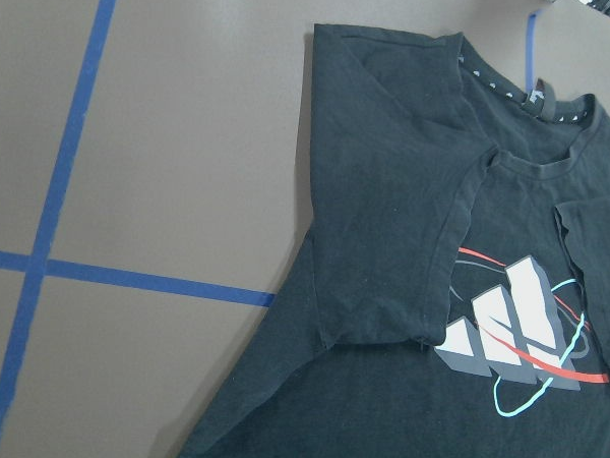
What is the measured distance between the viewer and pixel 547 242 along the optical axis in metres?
0.452

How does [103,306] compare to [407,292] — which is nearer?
[103,306]

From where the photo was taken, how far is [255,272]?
335 mm

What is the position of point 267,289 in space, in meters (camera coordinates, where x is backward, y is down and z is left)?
(-0.336, 0.043, 0.026)

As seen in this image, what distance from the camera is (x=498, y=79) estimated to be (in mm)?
467

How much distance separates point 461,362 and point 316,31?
29.7cm

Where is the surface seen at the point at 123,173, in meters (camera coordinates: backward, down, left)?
(-0.314, -0.037, 0.120)

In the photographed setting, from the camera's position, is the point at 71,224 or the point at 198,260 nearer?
the point at 71,224

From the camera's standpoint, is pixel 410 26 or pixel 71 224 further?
pixel 410 26

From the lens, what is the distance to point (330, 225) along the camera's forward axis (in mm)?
359

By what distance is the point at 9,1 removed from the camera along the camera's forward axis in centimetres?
30.8

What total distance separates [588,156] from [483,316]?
0.762 feet

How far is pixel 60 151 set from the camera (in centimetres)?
30.2

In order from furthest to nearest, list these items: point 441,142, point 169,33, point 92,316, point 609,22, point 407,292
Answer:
point 609,22
point 441,142
point 407,292
point 169,33
point 92,316

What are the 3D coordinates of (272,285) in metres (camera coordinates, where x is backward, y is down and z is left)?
(-0.338, 0.040, 0.023)

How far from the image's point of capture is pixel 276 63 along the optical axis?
376 mm

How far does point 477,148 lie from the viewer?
436 millimetres

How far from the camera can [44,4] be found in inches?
12.45

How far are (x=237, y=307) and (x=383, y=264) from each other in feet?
0.399

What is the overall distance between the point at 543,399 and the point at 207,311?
0.304 m

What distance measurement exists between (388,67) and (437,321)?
22.2 cm

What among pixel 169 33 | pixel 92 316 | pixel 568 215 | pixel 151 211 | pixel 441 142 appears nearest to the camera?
pixel 92 316

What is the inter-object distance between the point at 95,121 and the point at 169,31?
9.0cm
